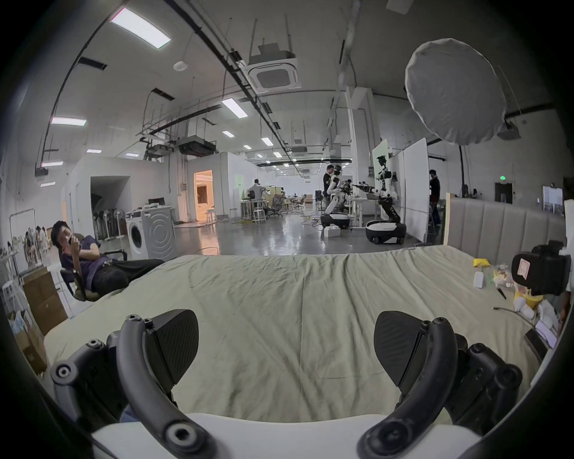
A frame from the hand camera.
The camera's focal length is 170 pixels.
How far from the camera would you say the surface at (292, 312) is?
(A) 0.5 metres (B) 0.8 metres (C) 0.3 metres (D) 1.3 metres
A
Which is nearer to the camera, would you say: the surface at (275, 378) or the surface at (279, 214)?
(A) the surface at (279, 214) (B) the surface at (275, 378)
B
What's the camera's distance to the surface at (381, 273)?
0.7 metres.
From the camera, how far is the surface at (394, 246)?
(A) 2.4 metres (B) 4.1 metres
A
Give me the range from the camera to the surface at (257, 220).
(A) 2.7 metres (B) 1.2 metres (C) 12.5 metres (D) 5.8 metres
D
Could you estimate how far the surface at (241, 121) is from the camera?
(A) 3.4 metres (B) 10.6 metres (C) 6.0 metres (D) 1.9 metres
C
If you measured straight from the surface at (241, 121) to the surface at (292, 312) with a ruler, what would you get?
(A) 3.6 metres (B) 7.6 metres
B
